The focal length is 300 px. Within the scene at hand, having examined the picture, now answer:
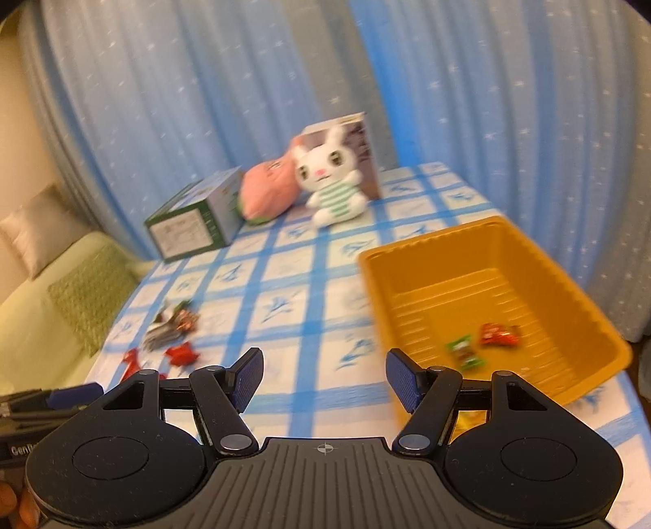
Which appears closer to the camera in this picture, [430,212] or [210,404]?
[210,404]

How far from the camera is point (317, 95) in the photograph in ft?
2.247

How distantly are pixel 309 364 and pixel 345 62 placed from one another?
696mm

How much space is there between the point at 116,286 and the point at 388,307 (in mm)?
1271

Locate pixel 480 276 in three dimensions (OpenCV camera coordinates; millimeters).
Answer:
(211, -8, 375)

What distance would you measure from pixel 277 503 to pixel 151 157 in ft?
4.280

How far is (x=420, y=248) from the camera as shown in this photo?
0.374 meters

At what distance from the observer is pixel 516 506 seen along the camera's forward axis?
0.110 feet

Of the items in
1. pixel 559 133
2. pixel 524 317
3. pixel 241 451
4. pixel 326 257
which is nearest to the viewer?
pixel 241 451

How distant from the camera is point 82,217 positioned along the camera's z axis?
1.228 metres

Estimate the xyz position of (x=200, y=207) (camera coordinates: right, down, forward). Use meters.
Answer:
(-0.270, -0.163, 0.618)

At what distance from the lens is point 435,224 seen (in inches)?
19.71

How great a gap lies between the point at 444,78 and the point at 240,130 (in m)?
0.636

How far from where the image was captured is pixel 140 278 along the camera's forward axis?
1272mm

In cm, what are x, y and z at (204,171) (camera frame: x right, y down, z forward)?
(-41.8, -38.7, 96.3)

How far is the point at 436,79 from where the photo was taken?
0.614m

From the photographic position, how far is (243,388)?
0.332ft

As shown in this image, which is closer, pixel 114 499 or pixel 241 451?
pixel 114 499

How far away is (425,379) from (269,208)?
627 mm

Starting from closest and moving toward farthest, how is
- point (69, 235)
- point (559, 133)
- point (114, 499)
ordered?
point (114, 499)
point (559, 133)
point (69, 235)

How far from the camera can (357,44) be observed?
594 mm

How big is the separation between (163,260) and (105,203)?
2.969 ft

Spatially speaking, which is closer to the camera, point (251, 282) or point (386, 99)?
point (251, 282)
